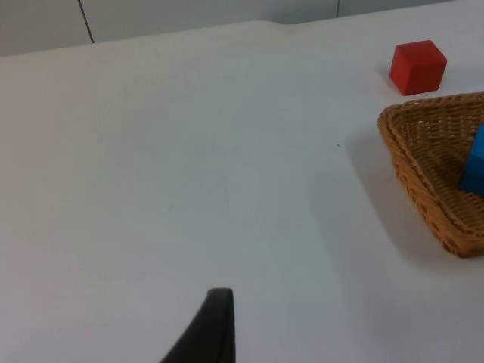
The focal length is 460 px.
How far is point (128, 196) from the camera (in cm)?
52.1
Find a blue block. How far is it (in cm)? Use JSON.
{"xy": [471, 183], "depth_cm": 48.0}
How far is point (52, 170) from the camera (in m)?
0.55
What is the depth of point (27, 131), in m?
0.60
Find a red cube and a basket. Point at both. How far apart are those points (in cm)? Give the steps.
Red cube: at (419, 63), depth ~ 58.4 cm
Basket: at (427, 134), depth ~ 52.6 cm
Difference in the image plane ~ 9.5 cm
Depth difference = 58.4 - 52.6 = 5.8 cm
Distance = sqrt(difference in the image plane**2 + depth difference**2) = sqrt(9.5**2 + 5.8**2) = 11.1 cm
